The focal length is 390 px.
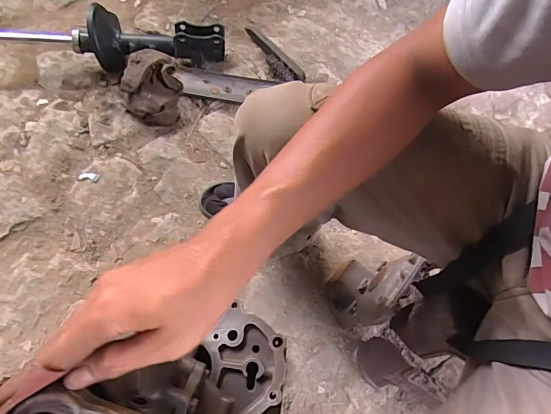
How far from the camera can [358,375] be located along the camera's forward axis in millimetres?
733

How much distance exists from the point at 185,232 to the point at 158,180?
0.487 feet

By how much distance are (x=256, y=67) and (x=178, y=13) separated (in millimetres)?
285

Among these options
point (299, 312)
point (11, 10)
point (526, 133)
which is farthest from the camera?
point (11, 10)

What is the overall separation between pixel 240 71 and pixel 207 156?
0.867 ft

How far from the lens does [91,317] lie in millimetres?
222

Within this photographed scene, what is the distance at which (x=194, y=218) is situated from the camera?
845 mm

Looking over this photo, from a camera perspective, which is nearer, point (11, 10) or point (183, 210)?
point (183, 210)

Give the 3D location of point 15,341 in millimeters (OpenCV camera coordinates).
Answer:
(-487, 251, 736)

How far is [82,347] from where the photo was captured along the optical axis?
0.222 meters

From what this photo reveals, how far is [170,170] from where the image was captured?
89.3 cm

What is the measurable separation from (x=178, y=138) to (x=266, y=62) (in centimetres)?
32.5

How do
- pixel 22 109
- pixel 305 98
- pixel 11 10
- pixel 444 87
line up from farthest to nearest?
pixel 11 10 > pixel 22 109 > pixel 305 98 > pixel 444 87

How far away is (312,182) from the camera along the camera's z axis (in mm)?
292

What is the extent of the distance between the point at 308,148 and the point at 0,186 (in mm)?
852

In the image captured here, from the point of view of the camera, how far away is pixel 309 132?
11.99 inches

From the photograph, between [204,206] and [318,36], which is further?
[318,36]

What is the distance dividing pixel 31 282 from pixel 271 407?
58.0 centimetres

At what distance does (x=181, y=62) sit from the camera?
1027mm

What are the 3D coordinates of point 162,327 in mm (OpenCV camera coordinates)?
(-66, 71, 230)

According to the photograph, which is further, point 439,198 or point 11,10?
point 11,10

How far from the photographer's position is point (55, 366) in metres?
0.219

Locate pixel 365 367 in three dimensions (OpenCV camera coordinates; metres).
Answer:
(0.163, 0.290, 0.711)
